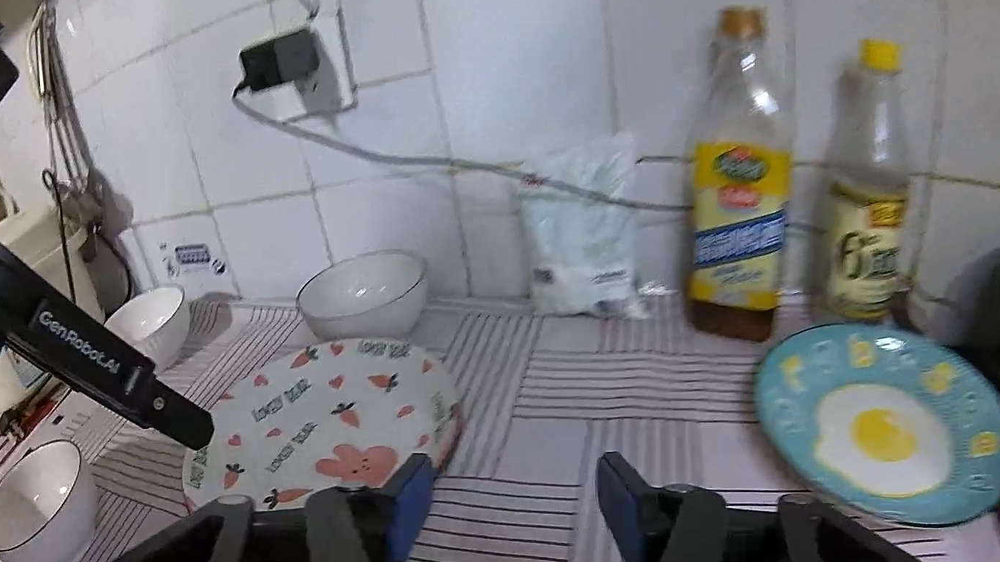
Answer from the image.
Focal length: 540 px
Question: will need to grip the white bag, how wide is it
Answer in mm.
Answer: 90 mm

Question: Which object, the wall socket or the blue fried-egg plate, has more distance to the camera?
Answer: The wall socket

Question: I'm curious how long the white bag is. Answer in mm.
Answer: 138 mm

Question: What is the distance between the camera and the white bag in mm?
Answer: 419 mm

